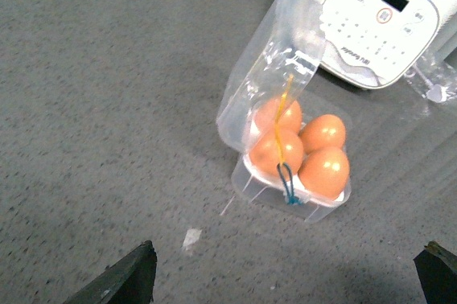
- lateral move to align with the egg near column 324, row 171: Right: 0.044 meters.
- axial distance tip to the egg near column 324, row 171: 0.148 meters.
